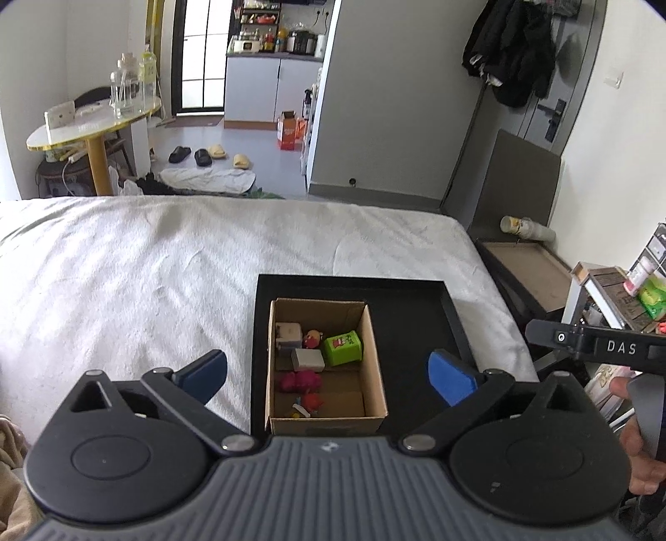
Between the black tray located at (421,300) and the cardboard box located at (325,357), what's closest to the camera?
cardboard box

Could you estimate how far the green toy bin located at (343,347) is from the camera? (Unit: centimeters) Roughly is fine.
48

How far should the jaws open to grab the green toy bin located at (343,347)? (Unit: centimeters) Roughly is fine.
6

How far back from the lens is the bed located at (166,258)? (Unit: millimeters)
661

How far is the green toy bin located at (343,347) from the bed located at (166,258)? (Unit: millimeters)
472

